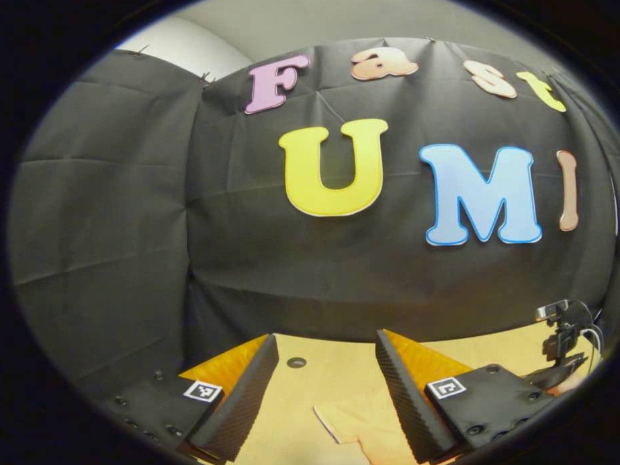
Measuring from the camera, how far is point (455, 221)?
488 mm

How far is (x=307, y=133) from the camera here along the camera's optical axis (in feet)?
2.06

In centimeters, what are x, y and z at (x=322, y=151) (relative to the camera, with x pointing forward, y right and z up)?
(62.7, 3.4, 28.7)

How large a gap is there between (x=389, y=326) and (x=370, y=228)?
1.226 ft

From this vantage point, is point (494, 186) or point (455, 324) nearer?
point (494, 186)

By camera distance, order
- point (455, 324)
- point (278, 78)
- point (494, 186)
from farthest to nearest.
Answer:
point (278, 78), point (455, 324), point (494, 186)

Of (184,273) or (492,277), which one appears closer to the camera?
(492,277)

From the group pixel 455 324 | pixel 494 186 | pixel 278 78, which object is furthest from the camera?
pixel 278 78

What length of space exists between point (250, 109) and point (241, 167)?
1.007 ft

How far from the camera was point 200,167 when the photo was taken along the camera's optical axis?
77.1cm

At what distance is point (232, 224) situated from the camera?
0.72 meters

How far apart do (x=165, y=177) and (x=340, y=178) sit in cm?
75.1

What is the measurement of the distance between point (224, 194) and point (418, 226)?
2.167 feet

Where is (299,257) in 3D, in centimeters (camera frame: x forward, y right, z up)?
(66.7, -3.4, -8.7)

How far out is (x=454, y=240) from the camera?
1.626 feet

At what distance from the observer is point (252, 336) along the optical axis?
0.75m

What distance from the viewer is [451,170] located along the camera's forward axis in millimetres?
478

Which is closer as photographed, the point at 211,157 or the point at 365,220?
the point at 365,220

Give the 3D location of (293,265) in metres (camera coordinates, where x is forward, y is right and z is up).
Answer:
(0.674, -0.052, -0.120)

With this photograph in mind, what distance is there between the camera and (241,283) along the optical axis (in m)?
0.73

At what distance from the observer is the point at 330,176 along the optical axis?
0.63 m

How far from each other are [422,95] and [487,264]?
64.1 centimetres

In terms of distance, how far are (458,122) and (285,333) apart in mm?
1018
